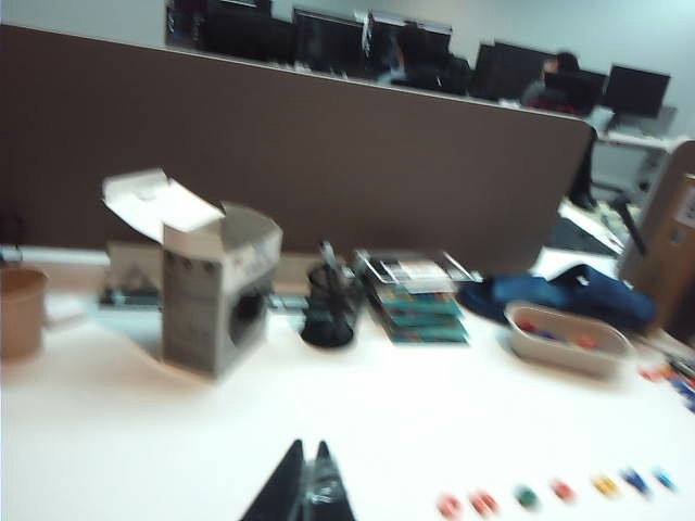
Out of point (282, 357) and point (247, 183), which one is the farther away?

point (247, 183)

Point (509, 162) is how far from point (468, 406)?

458 millimeters

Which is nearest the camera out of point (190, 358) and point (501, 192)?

point (190, 358)

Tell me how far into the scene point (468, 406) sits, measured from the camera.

639 millimeters

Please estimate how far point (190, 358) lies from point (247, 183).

319 millimeters

